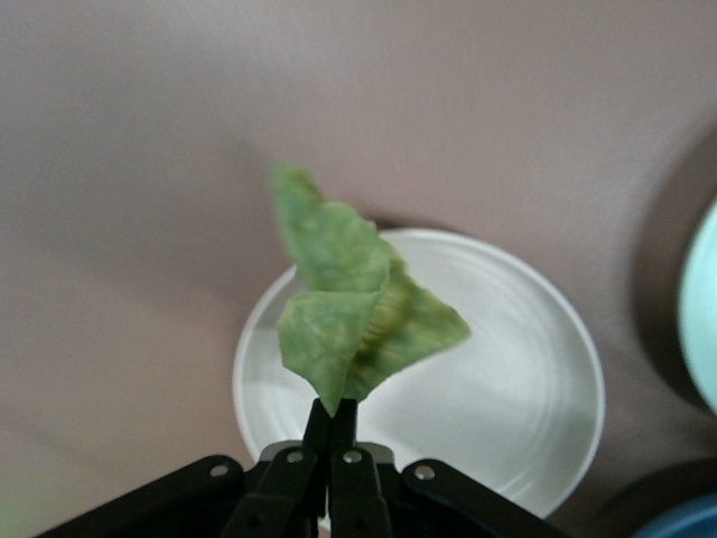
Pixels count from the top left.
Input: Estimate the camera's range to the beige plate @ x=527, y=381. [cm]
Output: 24 cm
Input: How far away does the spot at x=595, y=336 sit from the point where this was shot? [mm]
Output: 236 mm
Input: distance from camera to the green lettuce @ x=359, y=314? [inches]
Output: 5 in
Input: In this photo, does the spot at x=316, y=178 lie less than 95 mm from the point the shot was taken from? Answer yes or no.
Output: no
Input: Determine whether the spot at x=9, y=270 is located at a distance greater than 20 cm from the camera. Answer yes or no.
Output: yes
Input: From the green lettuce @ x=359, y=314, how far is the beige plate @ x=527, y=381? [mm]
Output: 144 mm
